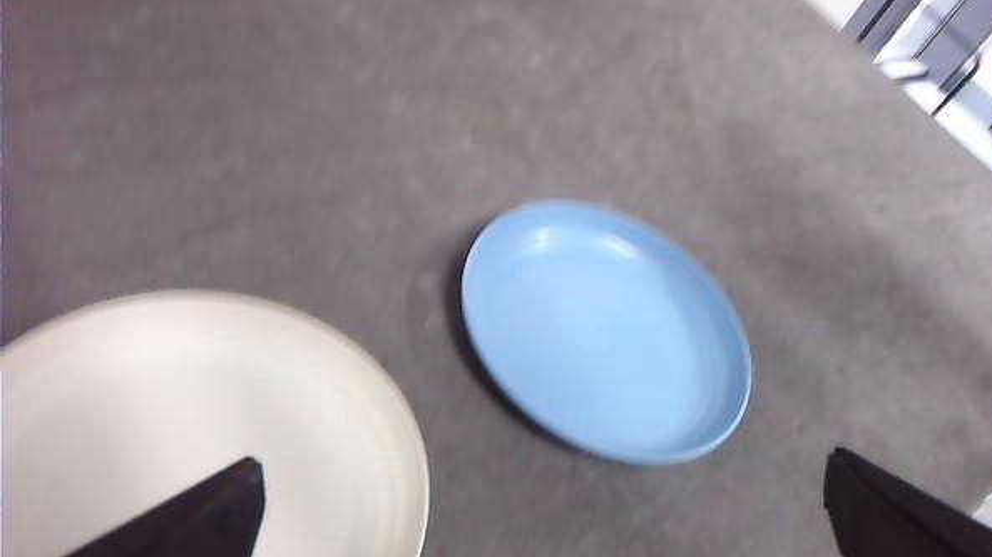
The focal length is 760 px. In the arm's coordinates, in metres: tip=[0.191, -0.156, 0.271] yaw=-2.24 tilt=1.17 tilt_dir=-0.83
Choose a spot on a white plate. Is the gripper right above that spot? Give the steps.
White plate: pixel (186, 459)
Going straight down, the gripper lands: below the image
Error right in the image ≈ -0.090 m
Error up in the image ≈ 0.129 m
Image right, in the arm's axes = (cos(yaw), sin(yaw)) = (cos(-2.24), sin(-2.24)) = (-0.620, -0.784)
Image up, in the arm's axes = (-sin(yaw), cos(yaw)) = (0.784, -0.620)
Move = error right * image right + error up * image up = -0.090 * (-0.620, -0.784) + 0.129 * (0.784, -0.620) = (0.157, -0.009) m
Goal = tip + move = (0.191, -0.156) + (0.157, -0.009) = (0.348, -0.165) m
Distance to move = sqrt(0.157^2 + (-0.009)^2) = 0.157 m
Lined up (within 0.02 m)? 0.157 >= 0.02, so no
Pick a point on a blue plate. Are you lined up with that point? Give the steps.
Blue plate: pixel (606, 328)
Going straight down, the gripper lands: below the image
Error right in the image ≈ 0.128 m
Error up in the image ≈ 0.273 m
Image right, in the arm's axes = (cos(yaw), sin(yaw)) = (cos(-2.24), sin(-2.24)) = (-0.620, -0.784)
Image up, in the arm's axes = (-sin(yaw), cos(yaw)) = (0.784, -0.620)
Move = error right * image right + error up * image up = 0.128 * (-0.620, -0.784) + 0.273 * (0.784, -0.620) = (0.135, -0.270) m
Goal = tip + move = (0.191, -0.156) + (0.135, -0.270) = (0.326, -0.426) m
Distance to move = sqrt(0.135^2 + (-0.270)^2) = 0.302 m
Lined up (within 0.02 m)? 0.302 >= 0.02, so no
